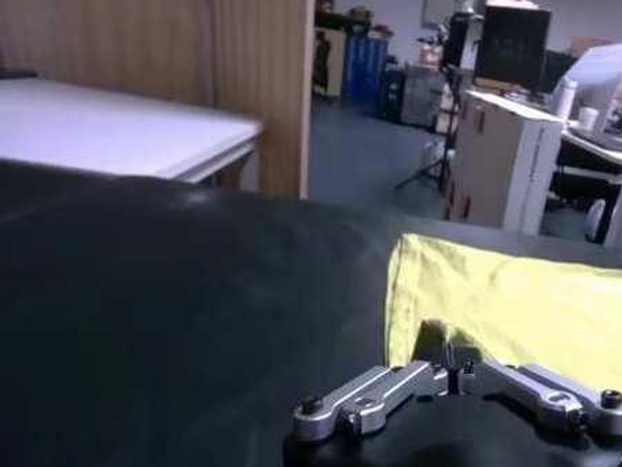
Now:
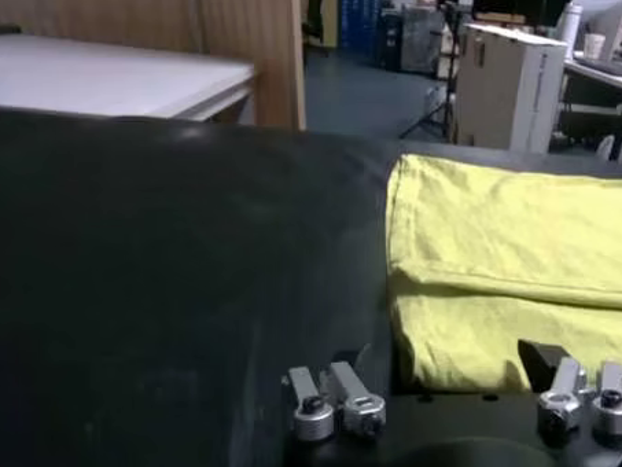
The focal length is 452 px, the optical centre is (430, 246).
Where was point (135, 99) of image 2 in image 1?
[143, 155]
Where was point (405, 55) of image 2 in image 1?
[406, 108]
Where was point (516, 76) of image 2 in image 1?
[514, 146]
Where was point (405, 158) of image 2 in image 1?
[406, 237]
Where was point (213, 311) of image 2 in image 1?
[209, 411]
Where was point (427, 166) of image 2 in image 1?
[428, 248]
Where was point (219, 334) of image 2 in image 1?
[214, 440]
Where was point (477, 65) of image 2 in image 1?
[476, 131]
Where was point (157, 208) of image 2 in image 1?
[158, 284]
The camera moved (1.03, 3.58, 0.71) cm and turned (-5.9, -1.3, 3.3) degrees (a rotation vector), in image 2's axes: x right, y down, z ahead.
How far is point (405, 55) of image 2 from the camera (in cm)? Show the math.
Match in image 1: (406, 108)
Lens distortion: small
Without the rotation = (406, 108) rotated by (5.9, 1.3, -3.3) degrees = (406, 57)
Parallax in y = 57 - 55 = 2 px, too small to triangulate
Depth ≈ 589.1 cm
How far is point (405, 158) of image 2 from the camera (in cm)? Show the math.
Match in image 1: (406, 237)
Lens distortion: small
Without the rotation = (406, 237) rotated by (5.9, 1.3, -3.3) degrees = (414, 191)
Parallax in y = 191 - 158 = 33 px
Pixels from centre = 191 - 246 = -55 px
Depth = (focal length × move down - pixels from centre × move ahead) / parallax = (452 × 3.58 - (-55) × 0.71) / 33 = (1618.16 - (-39.05)) / 33 = 1657.21 / 33 = 50.2 cm
